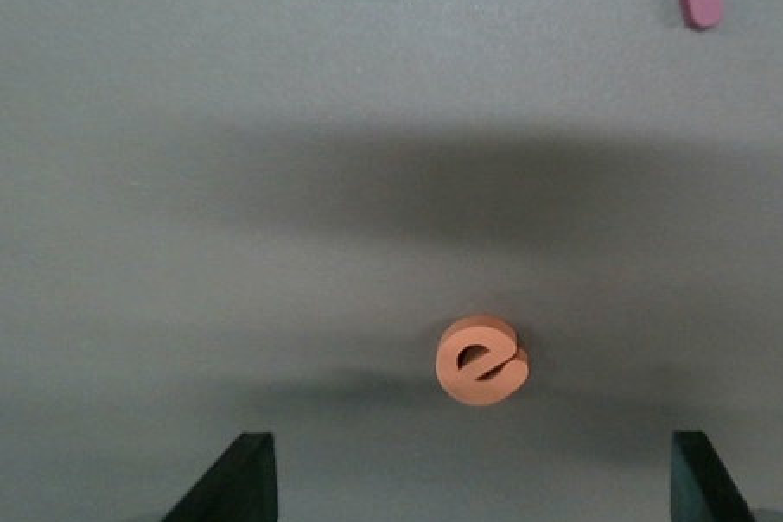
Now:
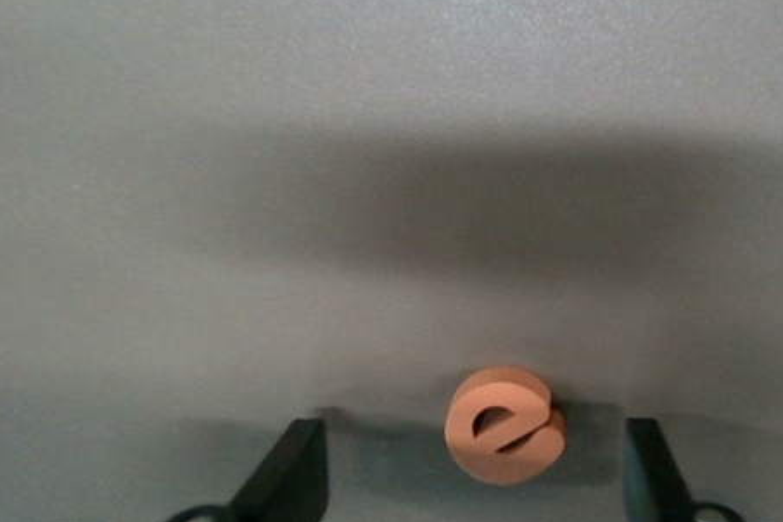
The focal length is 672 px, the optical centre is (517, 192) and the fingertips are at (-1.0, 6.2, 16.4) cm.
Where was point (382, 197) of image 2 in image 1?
[380, 185]
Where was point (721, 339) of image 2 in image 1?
[646, 290]
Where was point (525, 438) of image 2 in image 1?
[498, 368]
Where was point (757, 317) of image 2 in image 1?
[673, 272]
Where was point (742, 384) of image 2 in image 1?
[663, 324]
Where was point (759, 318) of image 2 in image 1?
[674, 273]
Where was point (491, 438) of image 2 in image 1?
[472, 369]
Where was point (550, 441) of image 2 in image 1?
[517, 370]
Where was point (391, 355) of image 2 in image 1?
[389, 309]
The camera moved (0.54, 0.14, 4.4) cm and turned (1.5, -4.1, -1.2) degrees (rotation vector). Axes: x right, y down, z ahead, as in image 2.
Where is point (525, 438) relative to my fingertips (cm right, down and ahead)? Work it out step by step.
Same point in image 1: (498, 368)
Lens distortion: small
Without the rotation = (498, 368) rotated by (-1.5, 4.1, 1.2) degrees = (542, 387)
Disparity in y = 387 − 438 = -51 px
Pixels from centre = 387 − 192 = 195 px
Depth = (focal length × move down − pixels from centre × move ahead) ÷ disparity = (672 × 0.14 − 195 × 4.4) ÷ (-51) = (94.08 − 858) ÷ (-51) = -763.92 ÷ (-51) = 15.0 cm
Right of the camera = (x − centre x) × depth ÷ focal length = (525 − 517) × 15.0 ÷ 672 = 0.2 cm
Down from the camera = (y − centre y) × depth ÷ focal length = (438 − 192) × 15.0 ÷ 672 = 5.5 cm
Offset = (right, down, depth) − fingertips = (0.2, 5.5, 15.0) − (-1.0, 6.2, 16.4) = (1.2, -0.7, -1.4) cm
Between the fingers? yes
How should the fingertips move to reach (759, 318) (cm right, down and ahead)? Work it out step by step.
Same point in image 1: (674, 273)
Lens distortion: small
Without the rotation = (674, 273) rotated by (-1.5, 4.1, 1.2) degrees = (724, 297)
Disparity in x = 724 − 759 = -35 px
Pixels from centre = 724 − 517 = 207 px
Depth = (focal length × move right − pixels from centre × move ahead) ÷ disparity = (672 × 0.54 − 207 × 4.4) ÷ (-35) = (362.88 − 910.8) ÷ (-35) = -547.92 ÷ (-35) = 15.7 cm
Right of the camera = (x − centre x) × depth ÷ focal length = (759 − 517) × 15.7 ÷ 672 = 5.7 cm
Down from the camera = (y − centre y) × depth ÷ focal length = (318 − 192) × 15.7 ÷ 672 = 2.9 cm
Offset = (right, down, depth) − fingertips = (5.7, 2.9, 15.7) − (-1.0, 6.2, 16.4) = (6.7, -3.3, -0.7) cm
Between the fingers? no
